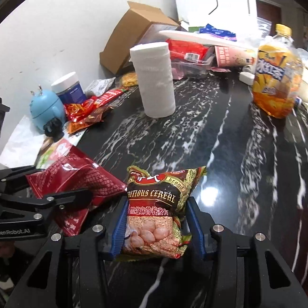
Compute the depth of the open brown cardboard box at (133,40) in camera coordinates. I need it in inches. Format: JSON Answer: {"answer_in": 12.6}
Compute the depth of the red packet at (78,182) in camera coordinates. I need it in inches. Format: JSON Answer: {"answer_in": 5.1}
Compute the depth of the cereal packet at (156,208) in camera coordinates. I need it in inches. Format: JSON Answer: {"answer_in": 4.0}
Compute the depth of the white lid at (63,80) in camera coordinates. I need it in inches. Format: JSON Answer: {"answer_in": 11.0}
